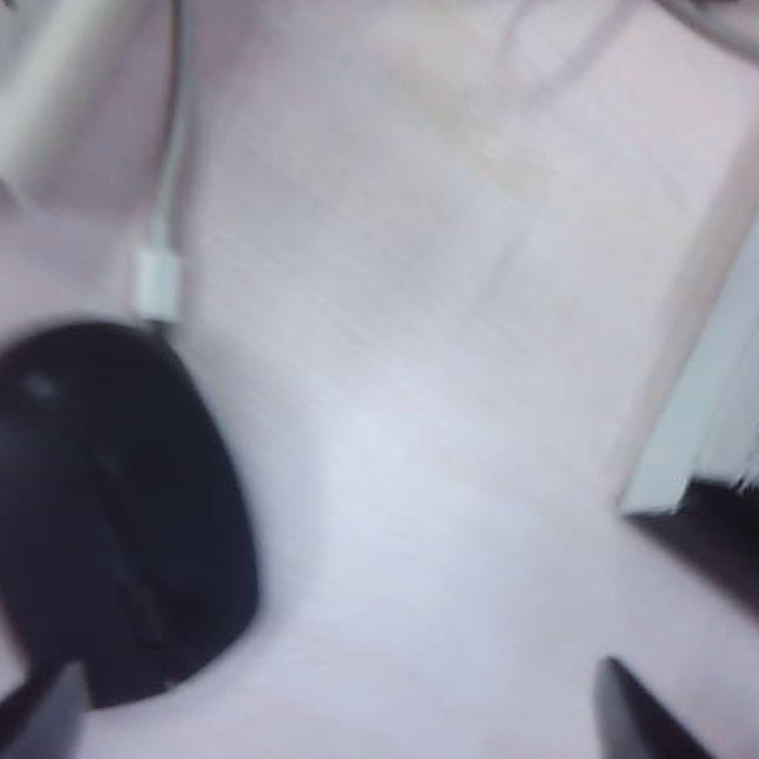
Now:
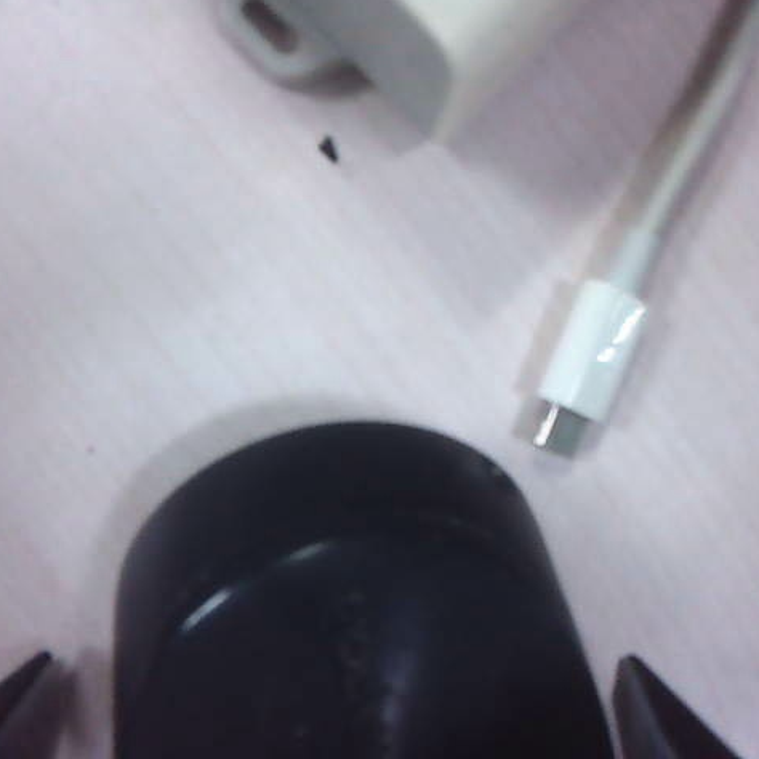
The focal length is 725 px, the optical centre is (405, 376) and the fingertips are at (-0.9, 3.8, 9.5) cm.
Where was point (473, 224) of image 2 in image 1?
[67, 240]
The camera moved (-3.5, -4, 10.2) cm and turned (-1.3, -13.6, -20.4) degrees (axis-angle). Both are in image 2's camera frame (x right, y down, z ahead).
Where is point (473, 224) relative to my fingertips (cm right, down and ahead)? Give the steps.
Same point in image 1: (67, 240)
Lens distortion: small
With the camera's turn undone = (67, 240) rotated by (1.3, 13.6, 20.4) degrees = (319, 159)
Shift in x = 319 - 473 = -154 px
Pixels from centre = 319 - 405 = -86 px
Depth = (focal length * move right - pixels from centre * move ahead) / shift = (725 * (-3.5) - (-86) * 10.2) / (-154) = (-2537.5 - (-877.2)) / (-154) = -1660.3 / (-154) = 10.8 cm
Right of the camera = (x - centre x) * depth / focal length = (473 - 405) * 10.8 / 725 = 1.0 cm
Down from the camera = (y - centre y) * depth / focal length = (224 - 376) * 10.8 / 725 = -2.3 cm
From the fingertips = (right, down, depth) - fingertips = (1.0, -2.3, 10.8) - (-0.9, 3.8, 9.5) = (1.9, -6.1, 1.3) cm
Is that point where the fingertips would close? no
